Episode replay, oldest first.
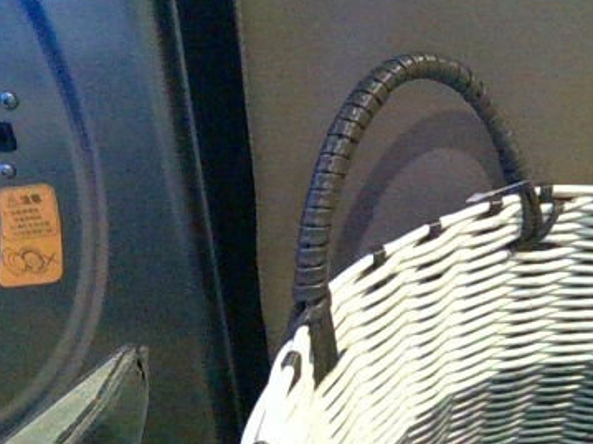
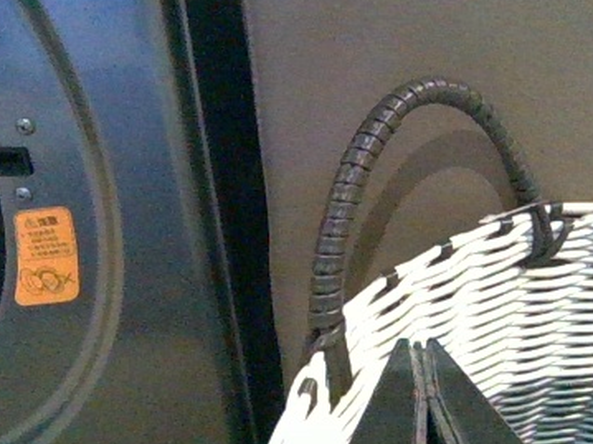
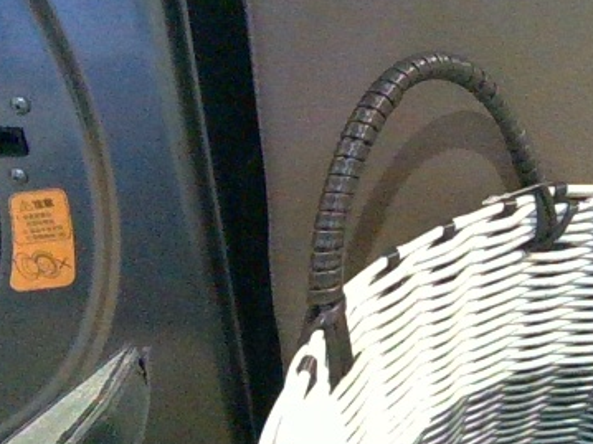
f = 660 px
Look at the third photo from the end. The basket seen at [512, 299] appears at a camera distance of 13.3 in.
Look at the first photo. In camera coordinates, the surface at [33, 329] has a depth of 15.1 in.
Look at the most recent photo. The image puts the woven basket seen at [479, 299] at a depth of 12.6 in.
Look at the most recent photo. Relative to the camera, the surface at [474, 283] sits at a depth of 12.2 in.
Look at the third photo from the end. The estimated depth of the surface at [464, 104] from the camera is 12.1 in.
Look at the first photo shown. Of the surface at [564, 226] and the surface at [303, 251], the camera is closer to the surface at [303, 251].
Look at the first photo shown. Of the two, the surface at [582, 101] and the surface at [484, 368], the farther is the surface at [484, 368].
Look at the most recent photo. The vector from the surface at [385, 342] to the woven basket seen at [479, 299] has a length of 2.6 in.
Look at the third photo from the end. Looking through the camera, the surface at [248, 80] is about 12.5 in away.
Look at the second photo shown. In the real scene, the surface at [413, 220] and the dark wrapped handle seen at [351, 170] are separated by 4.6 in, point to point.
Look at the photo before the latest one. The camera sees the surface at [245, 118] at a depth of 13.0 in.
